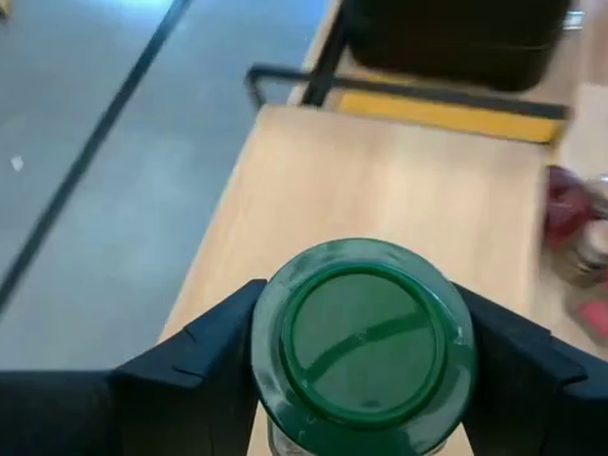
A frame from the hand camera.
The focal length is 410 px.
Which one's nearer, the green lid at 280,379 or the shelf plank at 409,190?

The green lid.

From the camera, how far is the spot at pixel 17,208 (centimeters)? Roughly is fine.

151 cm.

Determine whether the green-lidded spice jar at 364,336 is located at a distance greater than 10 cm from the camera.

No.

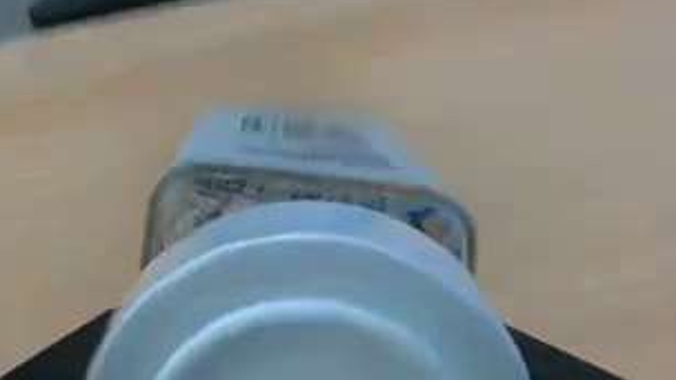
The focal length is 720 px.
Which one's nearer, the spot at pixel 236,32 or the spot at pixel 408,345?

The spot at pixel 408,345.

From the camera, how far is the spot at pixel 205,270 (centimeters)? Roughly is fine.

7 cm.

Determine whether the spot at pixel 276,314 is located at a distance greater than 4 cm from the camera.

Yes.

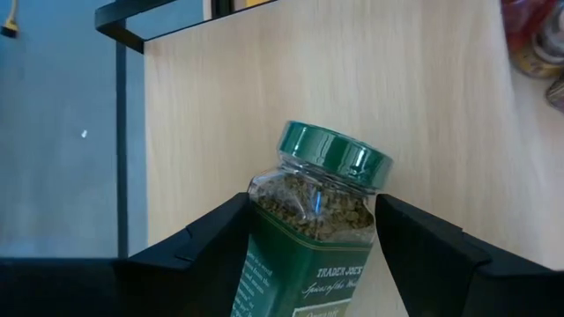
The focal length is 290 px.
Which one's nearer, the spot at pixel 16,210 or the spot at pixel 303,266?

The spot at pixel 303,266.

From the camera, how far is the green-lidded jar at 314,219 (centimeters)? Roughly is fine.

9 cm.

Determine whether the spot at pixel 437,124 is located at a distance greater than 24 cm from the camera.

No.

